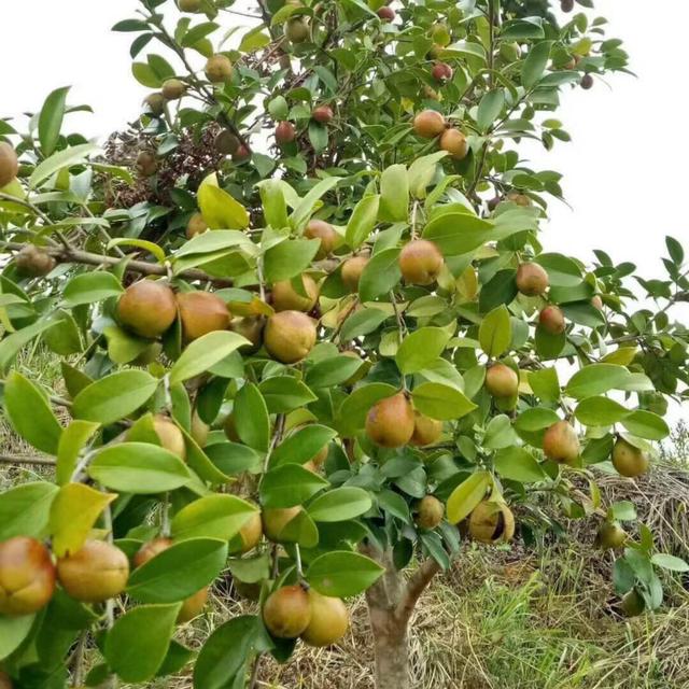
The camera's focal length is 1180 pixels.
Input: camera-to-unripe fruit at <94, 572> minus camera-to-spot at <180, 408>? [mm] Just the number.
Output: -158
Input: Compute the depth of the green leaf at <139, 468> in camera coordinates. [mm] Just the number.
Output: 680
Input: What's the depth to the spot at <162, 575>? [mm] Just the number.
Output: 675
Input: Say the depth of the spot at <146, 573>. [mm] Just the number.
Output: 675
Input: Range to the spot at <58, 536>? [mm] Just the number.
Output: 633
